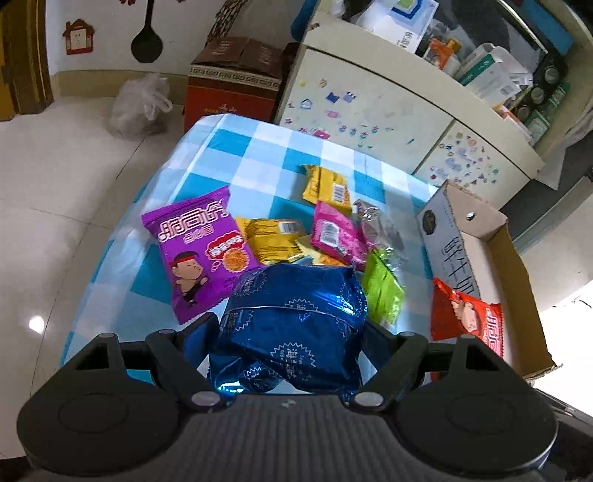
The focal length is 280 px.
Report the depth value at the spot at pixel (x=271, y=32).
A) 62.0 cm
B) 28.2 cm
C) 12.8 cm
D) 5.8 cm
A)
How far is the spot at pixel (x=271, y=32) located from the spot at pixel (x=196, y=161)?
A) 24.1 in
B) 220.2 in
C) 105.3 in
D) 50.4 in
A)
